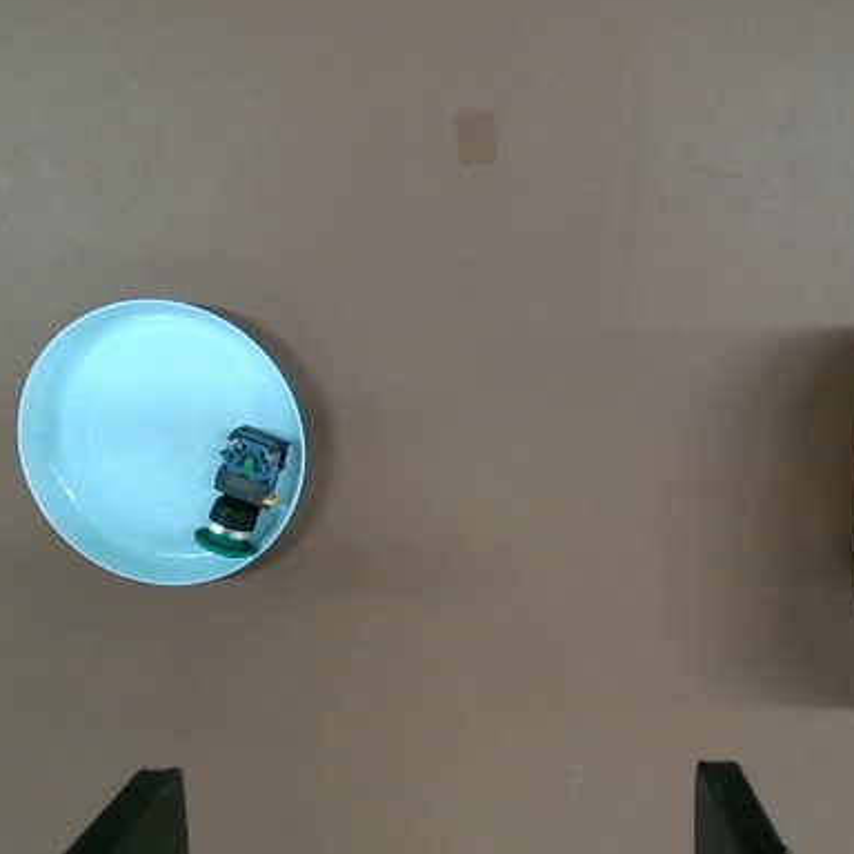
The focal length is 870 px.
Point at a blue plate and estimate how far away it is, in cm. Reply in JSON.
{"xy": [134, 399], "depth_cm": 56.0}
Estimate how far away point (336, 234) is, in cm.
53.6
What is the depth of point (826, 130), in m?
0.513
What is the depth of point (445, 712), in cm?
59.9
